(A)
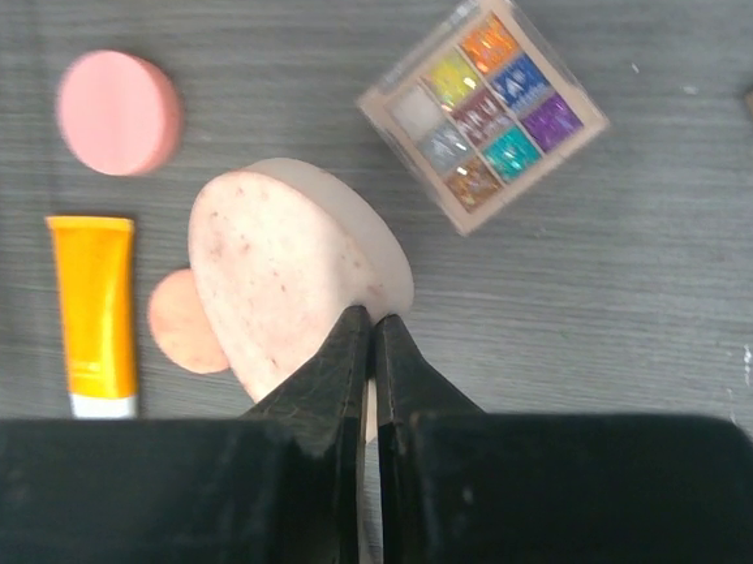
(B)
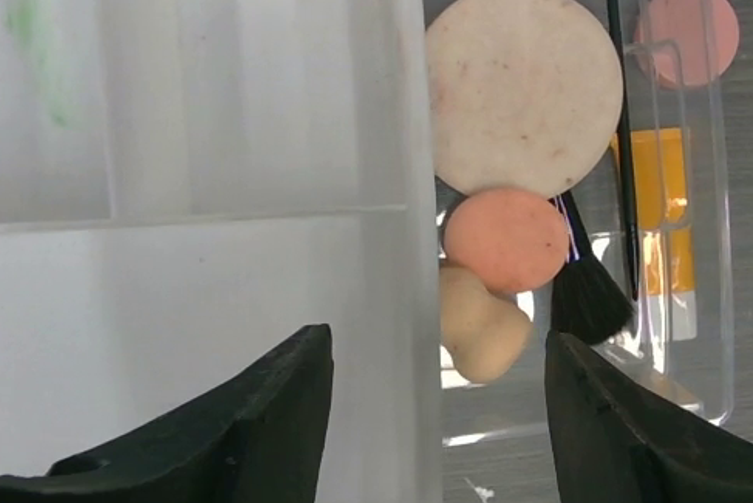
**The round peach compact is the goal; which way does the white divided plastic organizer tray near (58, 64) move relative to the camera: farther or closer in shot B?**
farther

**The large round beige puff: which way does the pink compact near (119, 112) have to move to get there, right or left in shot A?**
right

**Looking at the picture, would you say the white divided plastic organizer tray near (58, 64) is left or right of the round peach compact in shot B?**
left

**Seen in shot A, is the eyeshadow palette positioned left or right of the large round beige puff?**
right

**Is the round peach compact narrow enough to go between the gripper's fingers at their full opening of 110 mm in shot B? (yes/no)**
Yes.

